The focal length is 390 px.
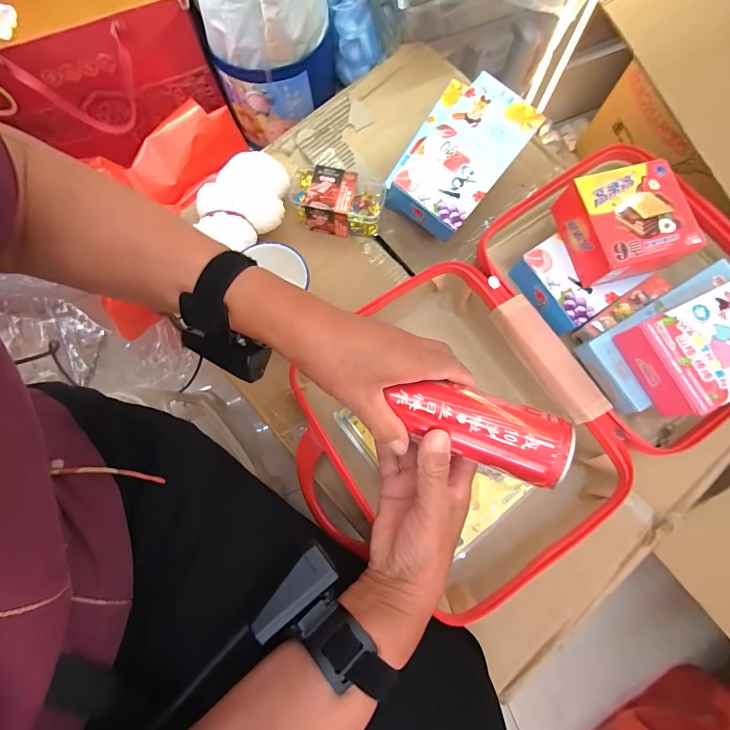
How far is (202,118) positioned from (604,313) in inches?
24.06

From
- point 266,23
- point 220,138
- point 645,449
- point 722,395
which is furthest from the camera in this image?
point 220,138

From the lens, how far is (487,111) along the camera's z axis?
18.31 inches

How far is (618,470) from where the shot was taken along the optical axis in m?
0.38

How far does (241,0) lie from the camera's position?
18.83 inches

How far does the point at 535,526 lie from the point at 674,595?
17.74 inches

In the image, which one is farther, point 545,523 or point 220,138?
point 220,138

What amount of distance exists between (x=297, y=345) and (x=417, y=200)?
282mm

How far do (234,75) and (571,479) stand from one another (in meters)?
0.71

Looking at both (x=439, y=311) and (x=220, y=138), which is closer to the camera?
(x=439, y=311)

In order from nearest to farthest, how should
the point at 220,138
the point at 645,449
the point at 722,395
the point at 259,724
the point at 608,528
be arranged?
the point at 259,724 → the point at 722,395 → the point at 645,449 → the point at 608,528 → the point at 220,138

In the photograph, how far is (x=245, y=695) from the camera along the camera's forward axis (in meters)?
0.26

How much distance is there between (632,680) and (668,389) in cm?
59.3

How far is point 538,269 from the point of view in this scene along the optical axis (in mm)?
425

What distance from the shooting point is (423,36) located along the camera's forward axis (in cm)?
59.2

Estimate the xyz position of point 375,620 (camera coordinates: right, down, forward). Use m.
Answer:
(0.007, 0.178, 0.272)

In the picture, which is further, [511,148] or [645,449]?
[511,148]

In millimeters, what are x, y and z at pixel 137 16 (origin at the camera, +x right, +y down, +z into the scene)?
(-289, -441, 496)

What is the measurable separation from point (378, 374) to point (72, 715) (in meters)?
0.29

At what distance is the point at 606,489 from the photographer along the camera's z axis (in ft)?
1.31

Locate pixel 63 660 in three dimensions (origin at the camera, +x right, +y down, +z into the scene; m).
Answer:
(-0.185, 0.182, 0.241)

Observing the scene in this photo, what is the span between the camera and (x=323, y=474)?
1.474ft

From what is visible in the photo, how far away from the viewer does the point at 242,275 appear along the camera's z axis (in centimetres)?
26.9
